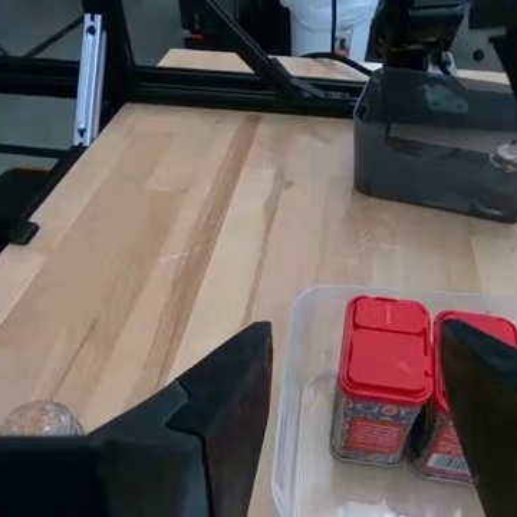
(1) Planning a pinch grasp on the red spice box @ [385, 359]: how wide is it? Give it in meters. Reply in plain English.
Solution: Side to side, the width of the red spice box @ [385, 359] is about 0.045 meters.
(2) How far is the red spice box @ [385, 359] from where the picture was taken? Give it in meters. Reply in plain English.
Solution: The distance from the camera to the red spice box @ [385, 359] is 0.240 meters.
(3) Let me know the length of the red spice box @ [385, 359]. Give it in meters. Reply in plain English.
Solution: Tip to tip, the red spice box @ [385, 359] measures about 0.096 meters.
